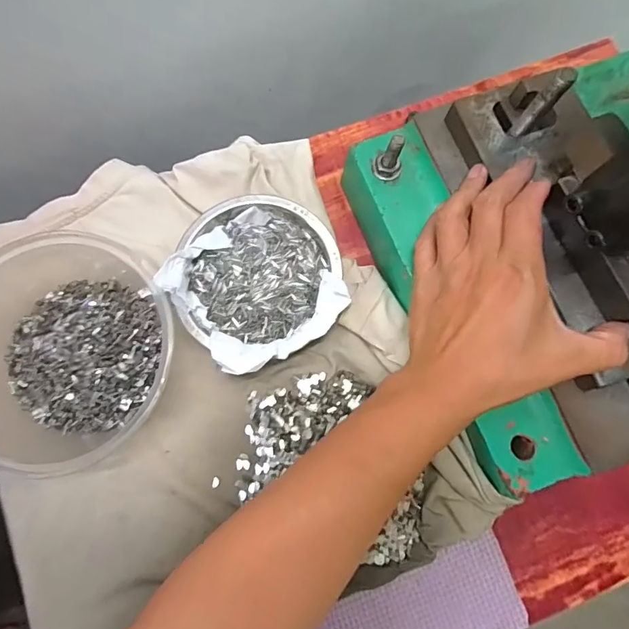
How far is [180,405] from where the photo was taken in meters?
0.314

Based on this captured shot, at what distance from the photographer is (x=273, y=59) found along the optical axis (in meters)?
0.409

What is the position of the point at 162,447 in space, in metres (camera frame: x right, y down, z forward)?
(-0.109, 0.094, 0.303)

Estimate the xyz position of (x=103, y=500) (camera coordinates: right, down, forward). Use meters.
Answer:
(-0.147, 0.128, 0.293)

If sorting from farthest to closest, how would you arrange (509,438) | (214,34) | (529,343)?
(214,34)
(509,438)
(529,343)

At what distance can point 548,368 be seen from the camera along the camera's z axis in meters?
0.234

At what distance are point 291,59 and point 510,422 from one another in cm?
37.1

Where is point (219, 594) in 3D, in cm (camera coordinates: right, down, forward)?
(-4.6, 13.1, 20.6)

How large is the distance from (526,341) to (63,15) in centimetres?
43.7

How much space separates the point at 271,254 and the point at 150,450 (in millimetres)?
169

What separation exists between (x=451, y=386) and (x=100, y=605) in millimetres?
259

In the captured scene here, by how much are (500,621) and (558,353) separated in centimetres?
19.4

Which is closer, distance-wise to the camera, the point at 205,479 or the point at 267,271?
the point at 205,479

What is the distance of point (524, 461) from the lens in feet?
0.921

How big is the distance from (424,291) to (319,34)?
0.929ft

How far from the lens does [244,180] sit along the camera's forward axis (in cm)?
34.0

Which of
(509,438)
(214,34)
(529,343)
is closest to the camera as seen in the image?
(529,343)

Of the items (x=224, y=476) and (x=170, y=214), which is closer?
(x=224, y=476)

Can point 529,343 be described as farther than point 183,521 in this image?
No

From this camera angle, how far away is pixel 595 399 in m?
0.277

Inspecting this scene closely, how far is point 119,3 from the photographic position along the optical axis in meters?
0.404

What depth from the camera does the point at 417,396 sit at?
0.239m

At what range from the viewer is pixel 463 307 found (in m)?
0.250
